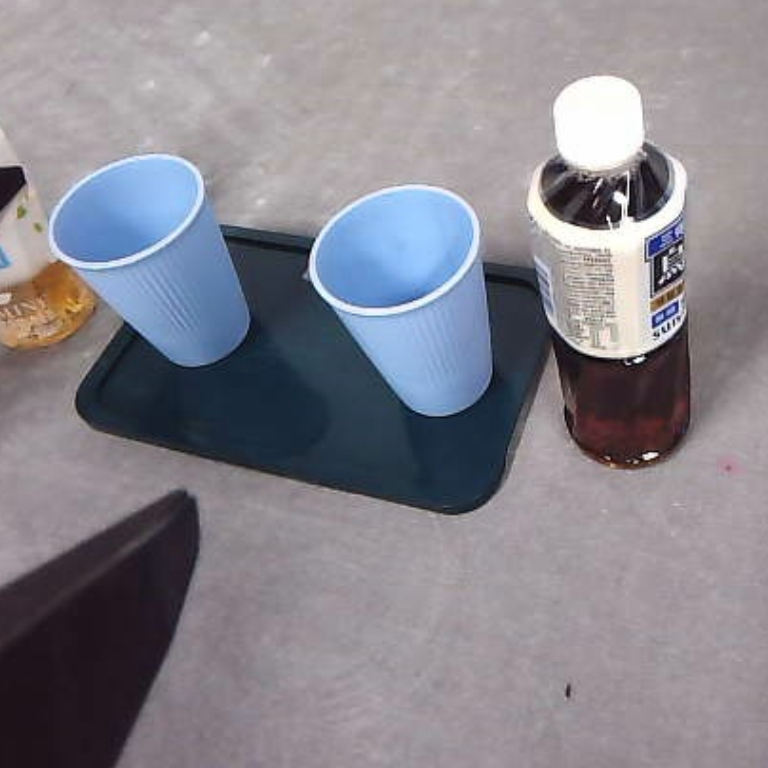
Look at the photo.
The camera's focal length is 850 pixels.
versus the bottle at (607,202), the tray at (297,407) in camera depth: farther
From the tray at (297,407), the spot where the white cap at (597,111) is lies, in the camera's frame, 5.7 in to the right, 4.8 in up and 7.5 in back.
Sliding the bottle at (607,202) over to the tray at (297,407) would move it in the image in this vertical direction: down.
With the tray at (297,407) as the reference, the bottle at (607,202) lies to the right in the picture.
